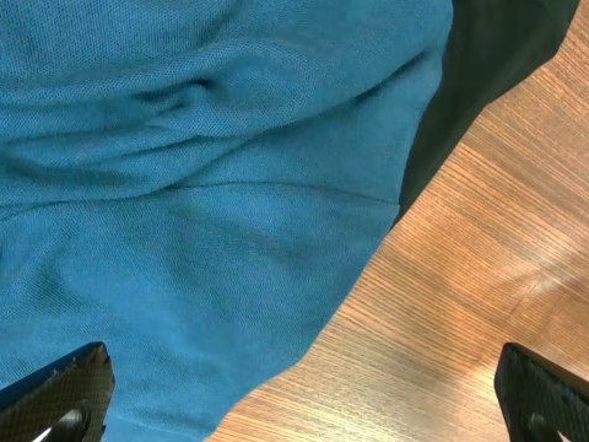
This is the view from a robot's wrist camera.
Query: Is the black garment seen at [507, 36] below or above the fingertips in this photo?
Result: Above.
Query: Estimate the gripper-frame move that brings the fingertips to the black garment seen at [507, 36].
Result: Right by 0.11 meters / up by 0.07 meters / forward by 0.16 meters.
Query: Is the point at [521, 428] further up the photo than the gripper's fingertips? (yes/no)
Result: No.
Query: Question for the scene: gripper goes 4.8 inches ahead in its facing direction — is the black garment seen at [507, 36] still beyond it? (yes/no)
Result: Yes.
